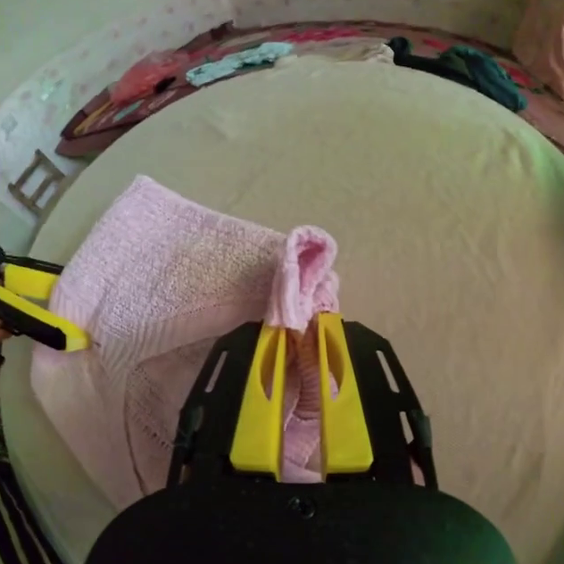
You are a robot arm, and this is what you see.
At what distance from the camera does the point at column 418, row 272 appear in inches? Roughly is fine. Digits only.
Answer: 7
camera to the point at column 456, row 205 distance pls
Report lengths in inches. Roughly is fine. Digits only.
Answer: 8
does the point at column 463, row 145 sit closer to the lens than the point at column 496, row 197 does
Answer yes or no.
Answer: No
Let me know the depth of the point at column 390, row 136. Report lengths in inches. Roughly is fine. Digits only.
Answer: 10
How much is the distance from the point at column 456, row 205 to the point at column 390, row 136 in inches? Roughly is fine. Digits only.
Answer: 5
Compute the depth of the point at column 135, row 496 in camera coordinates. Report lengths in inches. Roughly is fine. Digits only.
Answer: 5
